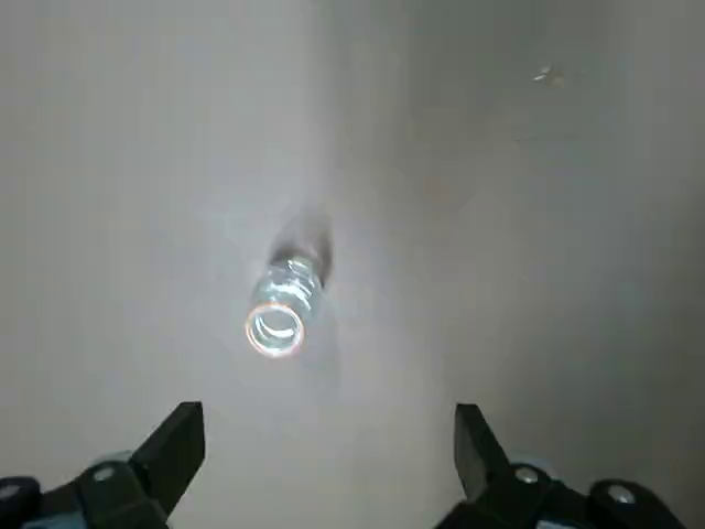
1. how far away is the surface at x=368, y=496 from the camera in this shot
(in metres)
Around 0.474m
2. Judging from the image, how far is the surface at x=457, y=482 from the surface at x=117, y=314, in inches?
Around 15.5in
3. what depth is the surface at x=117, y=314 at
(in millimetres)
Around 412mm
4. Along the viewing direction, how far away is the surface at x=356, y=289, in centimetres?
Around 40.3cm
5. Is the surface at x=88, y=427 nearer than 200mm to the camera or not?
No
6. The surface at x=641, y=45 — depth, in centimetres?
Around 33.9cm
